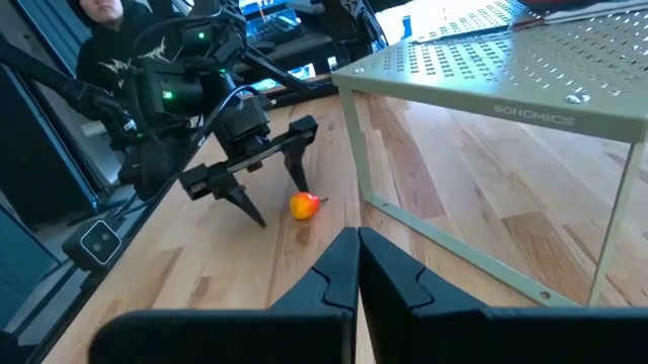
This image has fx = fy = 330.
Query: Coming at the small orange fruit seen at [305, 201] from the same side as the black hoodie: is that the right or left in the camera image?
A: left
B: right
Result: A
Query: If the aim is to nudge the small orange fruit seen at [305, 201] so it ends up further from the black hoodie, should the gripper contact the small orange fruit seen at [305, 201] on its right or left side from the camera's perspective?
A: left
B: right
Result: A
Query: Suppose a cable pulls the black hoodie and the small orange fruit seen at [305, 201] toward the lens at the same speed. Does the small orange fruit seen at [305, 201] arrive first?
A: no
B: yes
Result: B
